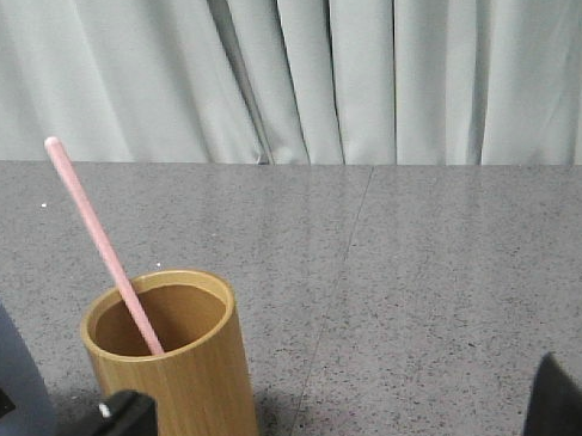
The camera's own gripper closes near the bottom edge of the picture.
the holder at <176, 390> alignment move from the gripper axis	8.0 cm to the left / 9.3 cm down.
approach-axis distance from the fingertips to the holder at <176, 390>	16.0 cm.
